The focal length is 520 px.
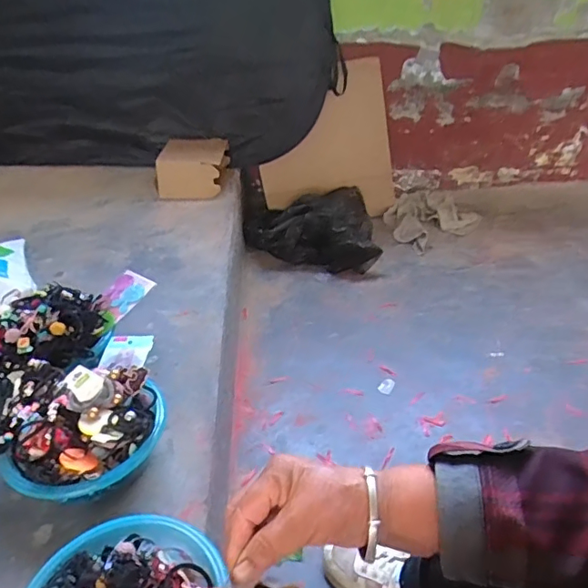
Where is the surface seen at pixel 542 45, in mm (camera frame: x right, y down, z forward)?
(745, -748, 1558)

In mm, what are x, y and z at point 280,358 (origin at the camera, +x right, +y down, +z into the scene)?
(-32, 156, 1263)

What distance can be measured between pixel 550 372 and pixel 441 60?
3.477 feet

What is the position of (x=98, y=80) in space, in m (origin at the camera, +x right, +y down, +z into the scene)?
(-0.626, -0.685, 1.674)

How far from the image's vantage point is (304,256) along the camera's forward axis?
1.58 m

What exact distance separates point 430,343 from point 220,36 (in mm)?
978

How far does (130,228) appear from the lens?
1.39 metres

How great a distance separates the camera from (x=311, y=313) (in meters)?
1.41

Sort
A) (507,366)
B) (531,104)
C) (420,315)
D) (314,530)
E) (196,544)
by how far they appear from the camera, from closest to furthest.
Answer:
(314,530) → (196,544) → (507,366) → (420,315) → (531,104)

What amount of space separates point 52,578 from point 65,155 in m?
1.61

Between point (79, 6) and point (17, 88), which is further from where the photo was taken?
point (17, 88)

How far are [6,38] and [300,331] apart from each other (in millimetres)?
1255

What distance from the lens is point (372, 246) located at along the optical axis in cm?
152.6

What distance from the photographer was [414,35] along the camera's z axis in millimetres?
1670

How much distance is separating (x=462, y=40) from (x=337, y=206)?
675 mm

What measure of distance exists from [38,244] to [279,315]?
0.68 m

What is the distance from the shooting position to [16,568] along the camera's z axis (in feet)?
2.18

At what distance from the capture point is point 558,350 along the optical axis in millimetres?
1208

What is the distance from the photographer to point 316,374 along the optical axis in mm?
1230

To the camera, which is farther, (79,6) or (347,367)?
(79,6)

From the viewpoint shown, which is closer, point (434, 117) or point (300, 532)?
point (300, 532)

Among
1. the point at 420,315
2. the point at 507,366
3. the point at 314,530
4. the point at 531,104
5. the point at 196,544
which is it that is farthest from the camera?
the point at 531,104

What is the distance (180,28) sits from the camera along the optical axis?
1.44m
